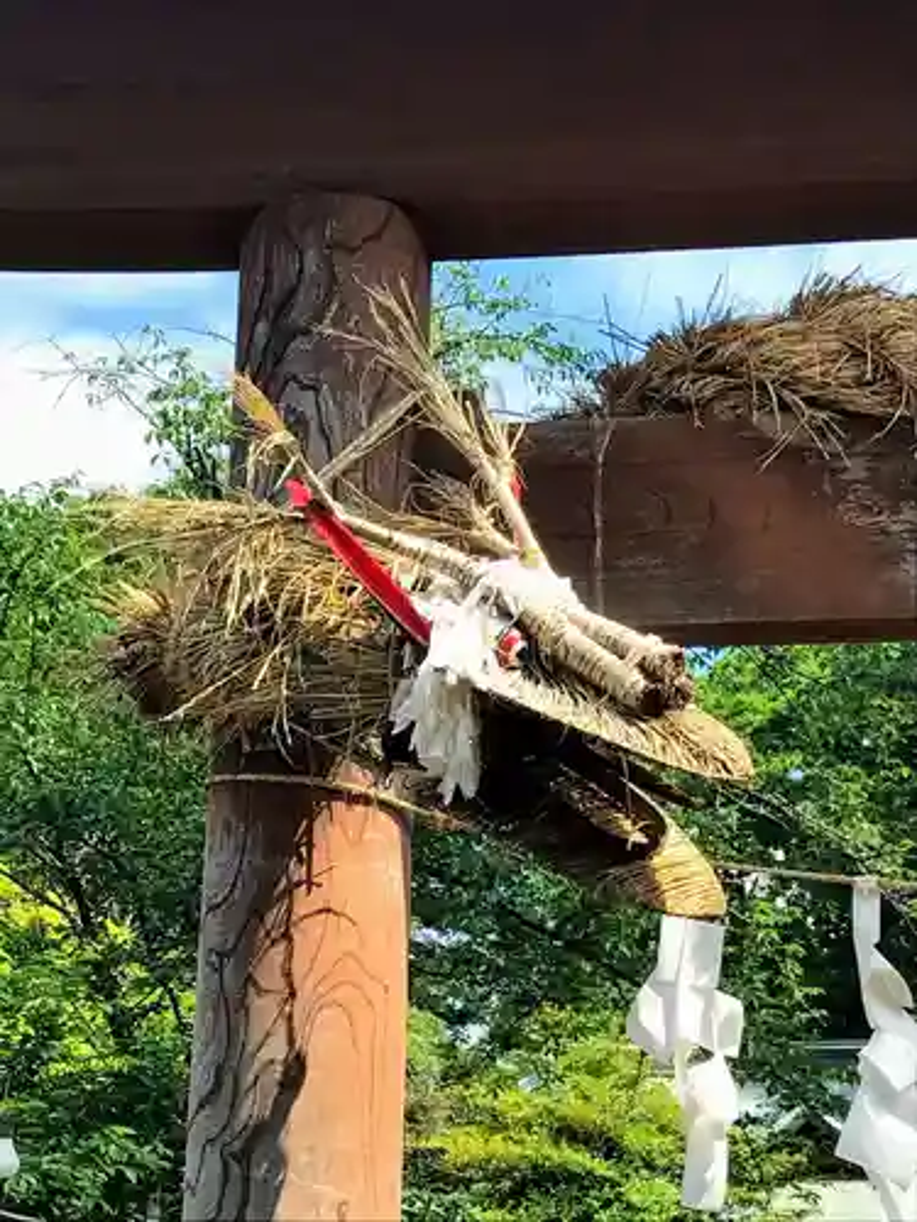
What's your best estimate of how long the white paper streamer at column 690, row 1027 is?
Answer:
0.42m
Camera distance of the white paper streamer at column 690, row 1027?
Answer:
3.38m
Planning a pinch grasp: is the white paper streamer at column 690, row 1027 narrower than the 0.09m finger gap?
Answer:
No
